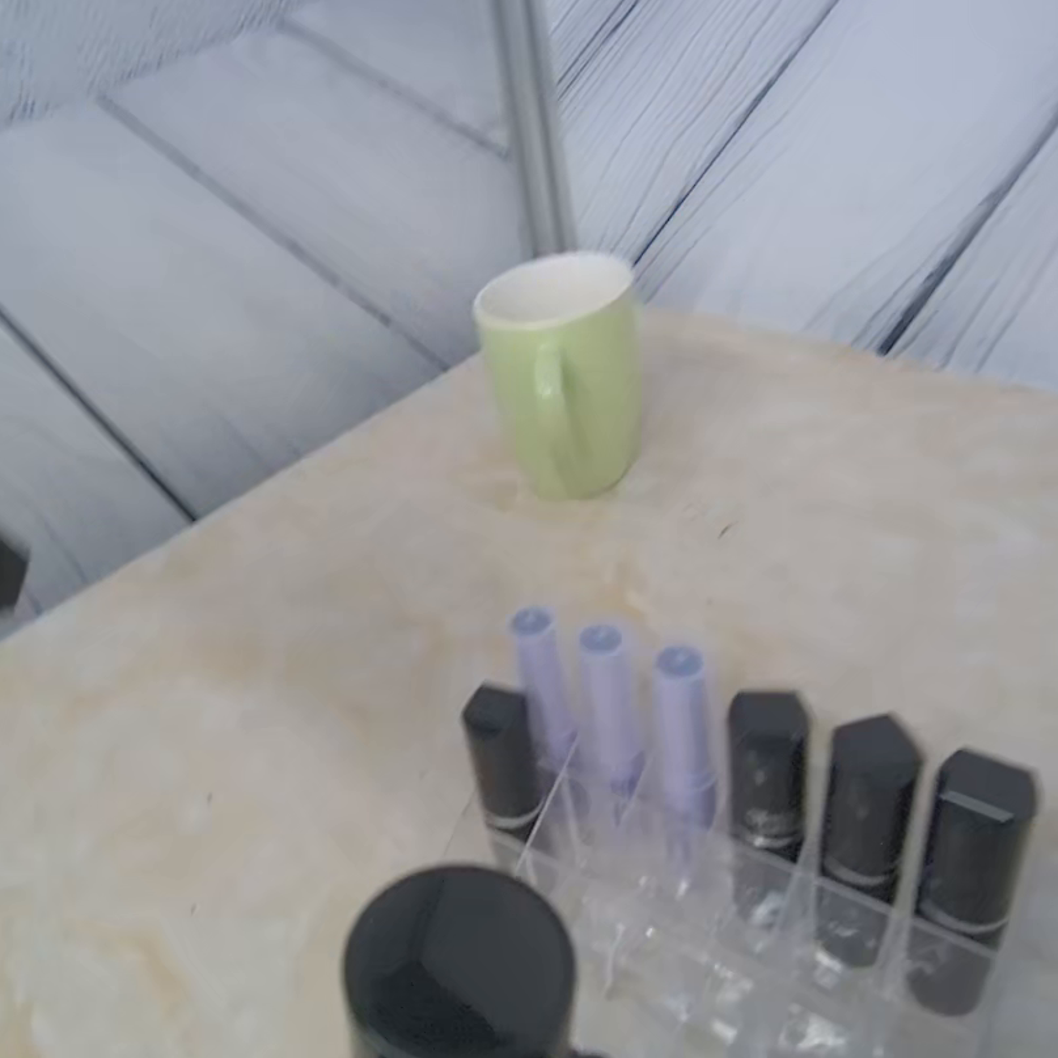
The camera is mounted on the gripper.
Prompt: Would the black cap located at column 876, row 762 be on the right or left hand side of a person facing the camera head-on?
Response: Left.

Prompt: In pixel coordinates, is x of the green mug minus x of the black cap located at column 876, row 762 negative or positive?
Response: Negative.

